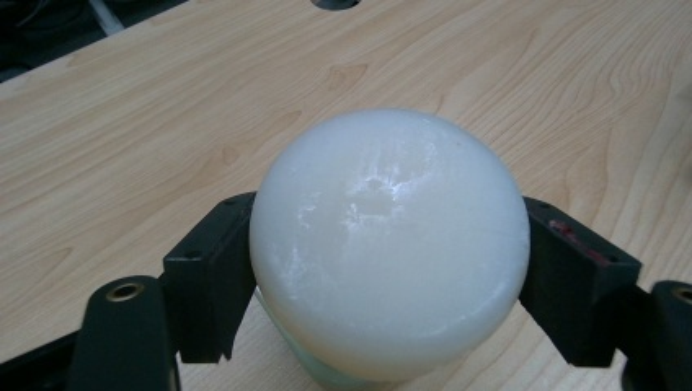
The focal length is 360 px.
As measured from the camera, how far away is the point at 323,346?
6.2cm

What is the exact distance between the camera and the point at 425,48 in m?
0.282

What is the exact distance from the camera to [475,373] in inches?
6.57

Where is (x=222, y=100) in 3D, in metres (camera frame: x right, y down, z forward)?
(-0.091, -0.070, 0.259)

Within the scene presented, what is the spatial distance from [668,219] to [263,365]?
23.9 centimetres

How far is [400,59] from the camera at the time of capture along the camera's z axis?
0.907 feet

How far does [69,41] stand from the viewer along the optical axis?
1.228 meters

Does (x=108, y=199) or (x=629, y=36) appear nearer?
(x=108, y=199)

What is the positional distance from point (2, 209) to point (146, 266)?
10.7 centimetres

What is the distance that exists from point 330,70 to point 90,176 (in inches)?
7.11

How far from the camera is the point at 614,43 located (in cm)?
28.0

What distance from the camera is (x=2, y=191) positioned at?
224 mm

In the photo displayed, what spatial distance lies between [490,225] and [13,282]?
0.820ft

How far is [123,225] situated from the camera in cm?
21.0

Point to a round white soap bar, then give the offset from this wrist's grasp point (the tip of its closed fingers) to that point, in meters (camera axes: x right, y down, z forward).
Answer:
[389,240], offset (-0.002, 0.000, -0.051)

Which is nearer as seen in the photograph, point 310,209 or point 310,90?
point 310,209

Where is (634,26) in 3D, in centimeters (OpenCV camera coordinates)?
(23.7, -14.0, 29.0)

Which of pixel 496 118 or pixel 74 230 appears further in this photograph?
pixel 496 118
